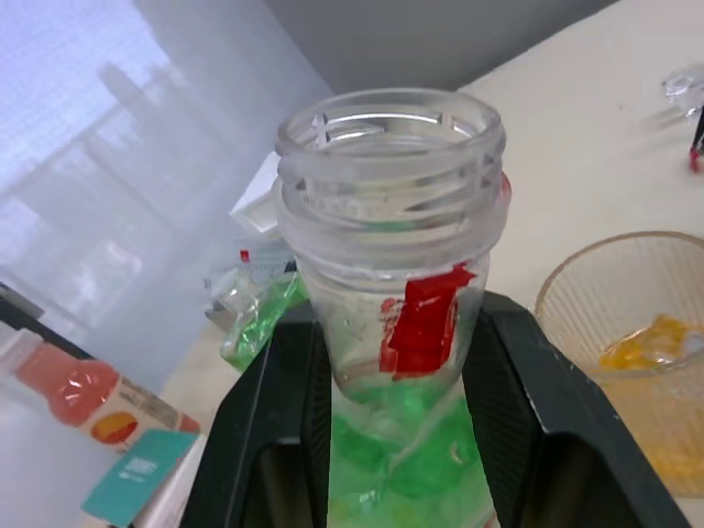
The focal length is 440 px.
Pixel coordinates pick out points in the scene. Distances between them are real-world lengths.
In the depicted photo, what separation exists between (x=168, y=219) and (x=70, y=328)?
0.240 meters

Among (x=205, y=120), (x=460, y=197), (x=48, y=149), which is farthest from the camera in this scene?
(x=205, y=120)

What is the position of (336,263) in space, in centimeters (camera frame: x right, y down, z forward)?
(-0.2, 0.0, 6.5)

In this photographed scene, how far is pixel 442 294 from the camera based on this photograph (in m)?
0.066

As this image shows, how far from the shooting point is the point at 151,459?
37.6 centimetres

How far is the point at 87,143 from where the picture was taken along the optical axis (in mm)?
703

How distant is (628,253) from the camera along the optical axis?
188 mm

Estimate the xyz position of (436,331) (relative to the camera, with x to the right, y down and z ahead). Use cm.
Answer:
(1.4, 1.1, 7.0)

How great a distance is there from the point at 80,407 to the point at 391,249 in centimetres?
42.2

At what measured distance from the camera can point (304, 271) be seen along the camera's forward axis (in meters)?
0.073

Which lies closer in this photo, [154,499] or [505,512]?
[505,512]

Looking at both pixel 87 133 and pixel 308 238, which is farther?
pixel 87 133

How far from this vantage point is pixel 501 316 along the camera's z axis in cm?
7.4

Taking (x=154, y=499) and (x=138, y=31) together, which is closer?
(x=154, y=499)

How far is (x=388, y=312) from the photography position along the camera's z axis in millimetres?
69

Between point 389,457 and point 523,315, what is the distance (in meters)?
0.046

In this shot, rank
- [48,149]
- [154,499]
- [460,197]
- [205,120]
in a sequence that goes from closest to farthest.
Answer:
[460,197] → [154,499] → [48,149] → [205,120]

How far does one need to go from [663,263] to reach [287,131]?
180 mm

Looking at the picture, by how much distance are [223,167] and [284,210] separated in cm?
85.9

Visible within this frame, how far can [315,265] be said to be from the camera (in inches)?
2.68

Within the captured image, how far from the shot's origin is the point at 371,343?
0.242ft

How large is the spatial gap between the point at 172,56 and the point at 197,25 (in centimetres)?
11.1

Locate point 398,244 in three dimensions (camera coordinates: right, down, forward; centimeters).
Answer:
(0.7, -0.3, 6.2)
